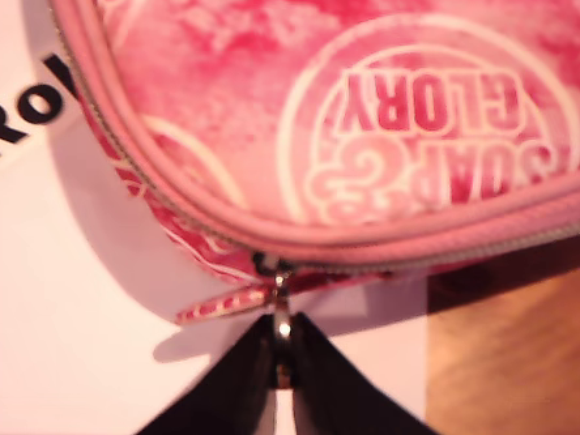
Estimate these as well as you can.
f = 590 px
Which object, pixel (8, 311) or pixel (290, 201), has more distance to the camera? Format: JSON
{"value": "pixel (8, 311)"}
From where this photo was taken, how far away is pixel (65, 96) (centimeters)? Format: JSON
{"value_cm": 20.0}
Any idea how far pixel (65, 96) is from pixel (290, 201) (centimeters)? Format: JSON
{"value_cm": 12.2}
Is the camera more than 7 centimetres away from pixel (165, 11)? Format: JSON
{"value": true}
